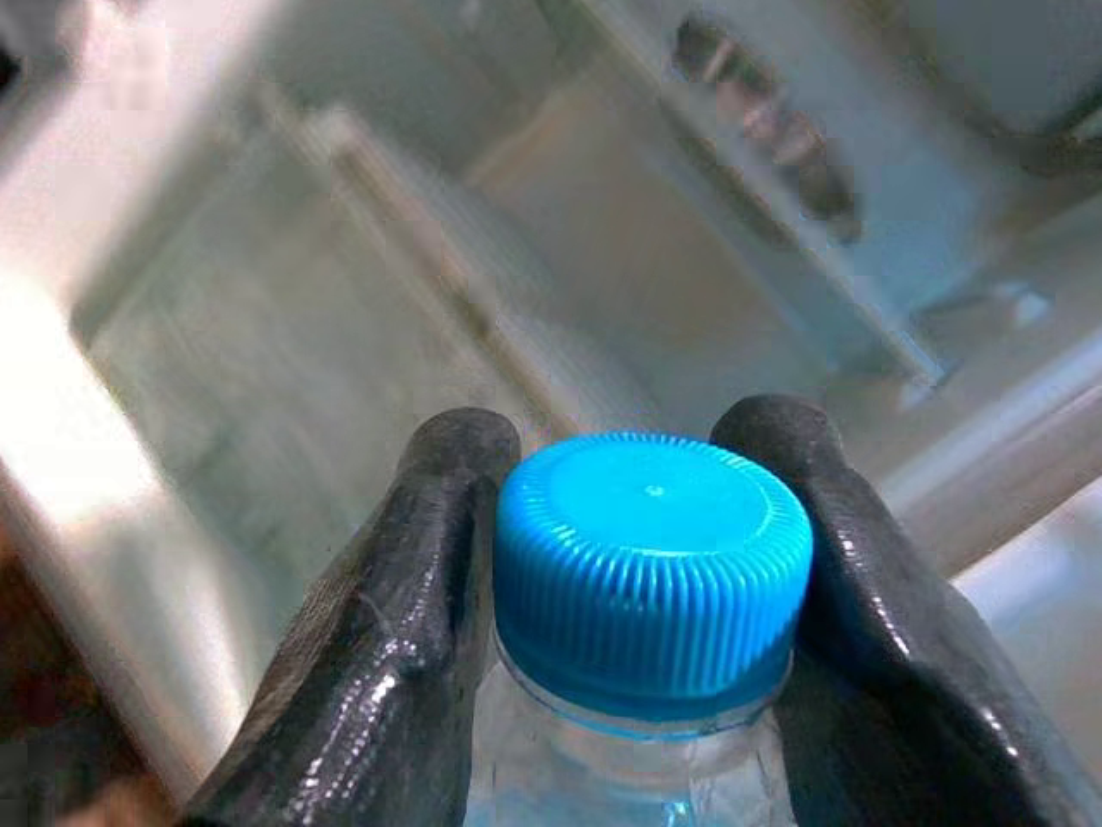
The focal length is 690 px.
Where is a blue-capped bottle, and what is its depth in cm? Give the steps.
Position in the image: (651, 552)
Edges: (496, 626), (791, 645)
Size in the image = √((791 − 496)² + (645 − 626)²) = 296 px
Physical size ≈ 2.8 cm
Distance = focal length × physical size / size in the image = 690 × 2.8 / 296 = 6.5 cm
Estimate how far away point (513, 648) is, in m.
0.07
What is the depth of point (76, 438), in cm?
42.5
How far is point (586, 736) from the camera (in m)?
0.07
